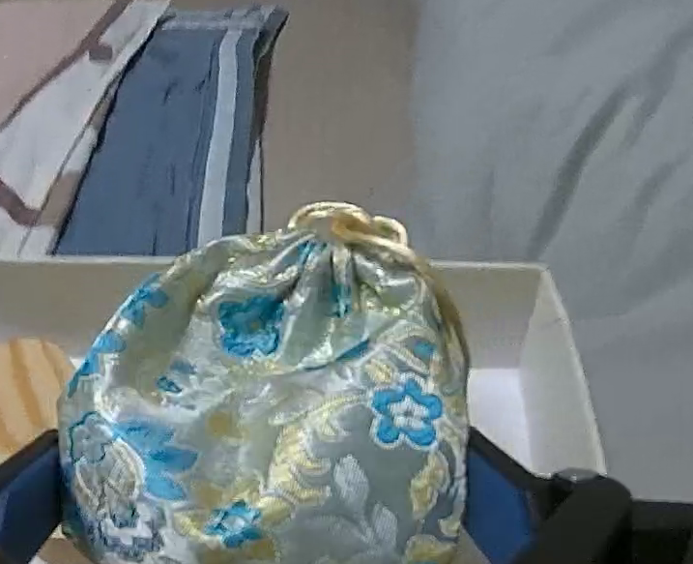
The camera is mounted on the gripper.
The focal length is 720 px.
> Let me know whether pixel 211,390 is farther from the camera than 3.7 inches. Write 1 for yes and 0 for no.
1
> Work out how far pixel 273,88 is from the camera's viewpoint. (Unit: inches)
~17.8 inches
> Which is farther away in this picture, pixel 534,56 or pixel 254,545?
pixel 534,56
